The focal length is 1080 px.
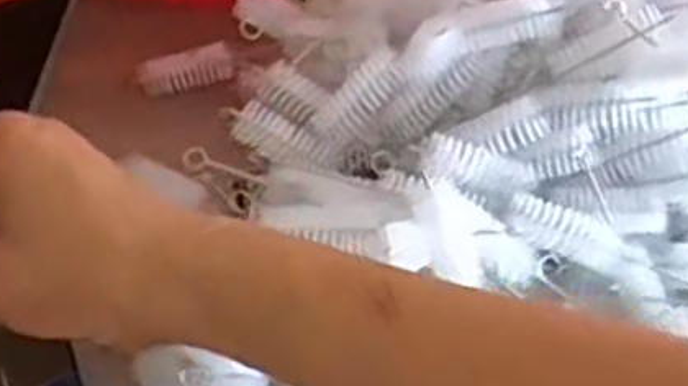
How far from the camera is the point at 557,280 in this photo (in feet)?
1.549

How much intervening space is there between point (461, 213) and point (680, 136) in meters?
0.109

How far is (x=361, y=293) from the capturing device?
0.328 m

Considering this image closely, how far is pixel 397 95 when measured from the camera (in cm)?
49.2

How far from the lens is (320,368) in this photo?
0.325m

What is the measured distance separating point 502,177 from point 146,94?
212mm

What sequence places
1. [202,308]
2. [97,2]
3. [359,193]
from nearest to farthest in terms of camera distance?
[202,308], [359,193], [97,2]

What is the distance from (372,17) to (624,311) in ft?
0.591

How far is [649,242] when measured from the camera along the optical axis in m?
0.485

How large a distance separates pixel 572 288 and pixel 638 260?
0.030 meters

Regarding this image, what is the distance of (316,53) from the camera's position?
1.736 ft

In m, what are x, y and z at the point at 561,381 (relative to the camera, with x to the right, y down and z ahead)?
(0.056, 0.049, 0.291)

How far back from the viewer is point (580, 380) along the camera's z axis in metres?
0.289

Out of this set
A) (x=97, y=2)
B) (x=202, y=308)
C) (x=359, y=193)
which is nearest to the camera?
(x=202, y=308)

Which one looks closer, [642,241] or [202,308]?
[202,308]

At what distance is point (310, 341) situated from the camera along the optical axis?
0.325 meters

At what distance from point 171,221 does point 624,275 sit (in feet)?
0.696

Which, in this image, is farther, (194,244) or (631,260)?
(631,260)

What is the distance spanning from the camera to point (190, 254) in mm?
342

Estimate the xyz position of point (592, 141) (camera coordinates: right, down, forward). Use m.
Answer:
(0.106, -0.022, 0.470)

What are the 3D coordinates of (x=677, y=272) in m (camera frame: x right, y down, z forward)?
(0.142, 0.034, 0.479)

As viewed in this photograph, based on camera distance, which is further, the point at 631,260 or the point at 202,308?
the point at 631,260

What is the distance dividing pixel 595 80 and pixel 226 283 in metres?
0.210
